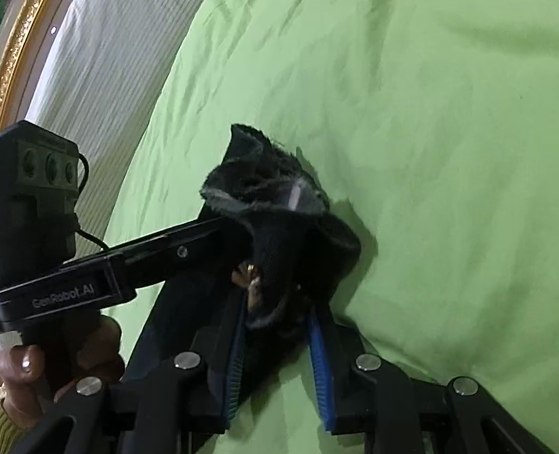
From this vantage point, how far off is the point at (322,138)?
A: 0.074 meters B: 0.163 meters
Answer:
B
What is the distance between the camera and the point at (469,117)?
A: 0.154 meters B: 0.097 meters
Answer:
B
Out of the point at (27,365) and the white ribbed cover near (131,6), which is closer in?
A: the white ribbed cover near (131,6) B: the point at (27,365)
Answer:
B
Of the point at (437,351) and the point at (13,88), which has the smaller depth?
A: the point at (437,351) B: the point at (13,88)
Answer:
A
